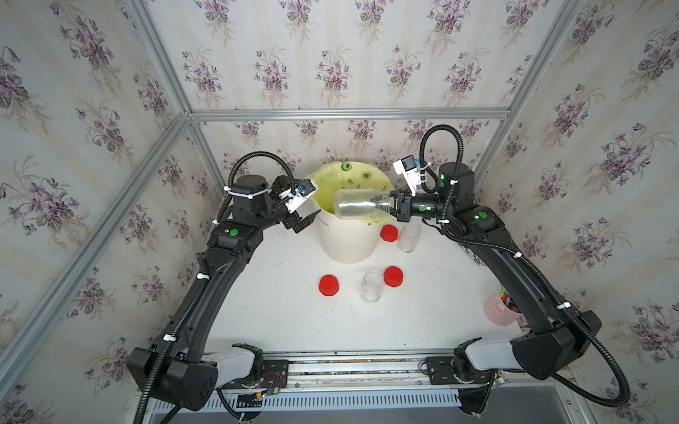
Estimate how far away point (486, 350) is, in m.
0.581
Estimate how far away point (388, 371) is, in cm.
76.3
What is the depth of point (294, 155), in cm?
114.0
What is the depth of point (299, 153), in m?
1.137
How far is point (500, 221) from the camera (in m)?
0.506
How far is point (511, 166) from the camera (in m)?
1.012
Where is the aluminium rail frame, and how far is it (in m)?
(370, 378), 0.742 m
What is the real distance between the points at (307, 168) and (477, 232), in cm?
80.8
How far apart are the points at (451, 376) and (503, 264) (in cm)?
46.5
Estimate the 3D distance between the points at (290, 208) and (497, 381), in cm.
75.3
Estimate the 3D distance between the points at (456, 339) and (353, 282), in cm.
37.3
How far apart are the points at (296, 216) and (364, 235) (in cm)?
30.9
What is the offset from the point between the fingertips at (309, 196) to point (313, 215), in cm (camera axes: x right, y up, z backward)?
1.6, -5.1, 5.6
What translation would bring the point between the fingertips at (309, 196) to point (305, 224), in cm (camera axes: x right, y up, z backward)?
-0.2, -7.5, 6.5
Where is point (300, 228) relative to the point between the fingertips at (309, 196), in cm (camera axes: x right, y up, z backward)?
-1.7, -8.5, 5.1
